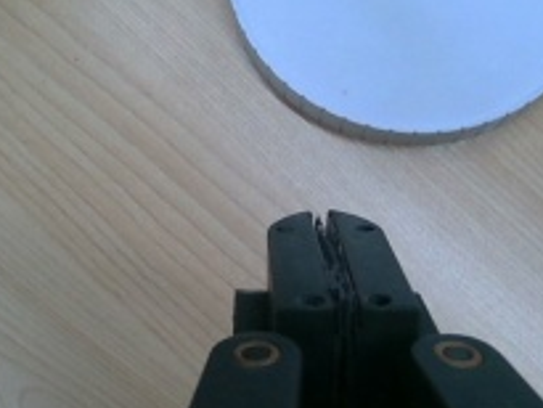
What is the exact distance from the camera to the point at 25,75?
0.893 ft

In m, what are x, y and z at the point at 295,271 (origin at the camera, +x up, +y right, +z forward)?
(-0.011, 0.004, 0.091)

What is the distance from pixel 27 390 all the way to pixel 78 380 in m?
0.022

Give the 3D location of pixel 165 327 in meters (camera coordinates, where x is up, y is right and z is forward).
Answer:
(-0.053, -0.046, 0.246)

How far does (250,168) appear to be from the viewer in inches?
10.17

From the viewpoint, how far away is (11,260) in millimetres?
255

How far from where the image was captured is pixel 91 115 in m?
0.267

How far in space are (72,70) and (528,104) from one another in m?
0.205

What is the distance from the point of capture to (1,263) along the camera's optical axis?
25.5 cm

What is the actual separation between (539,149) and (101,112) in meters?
0.197

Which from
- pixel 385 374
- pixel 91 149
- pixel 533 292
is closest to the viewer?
pixel 385 374

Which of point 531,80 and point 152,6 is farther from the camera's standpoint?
point 152,6

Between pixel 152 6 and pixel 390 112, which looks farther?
pixel 152 6

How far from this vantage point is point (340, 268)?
95 mm

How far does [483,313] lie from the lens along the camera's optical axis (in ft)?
0.792

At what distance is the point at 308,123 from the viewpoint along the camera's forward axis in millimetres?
261

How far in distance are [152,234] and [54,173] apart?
2.13 inches

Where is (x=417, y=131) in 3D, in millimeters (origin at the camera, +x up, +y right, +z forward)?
(30, 61, 244)

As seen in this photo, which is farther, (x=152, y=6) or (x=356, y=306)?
(x=152, y=6)

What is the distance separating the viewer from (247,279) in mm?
249

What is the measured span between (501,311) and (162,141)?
165 millimetres

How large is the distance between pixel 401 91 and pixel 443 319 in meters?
0.099

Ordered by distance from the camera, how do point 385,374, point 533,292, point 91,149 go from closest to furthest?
point 385,374, point 533,292, point 91,149
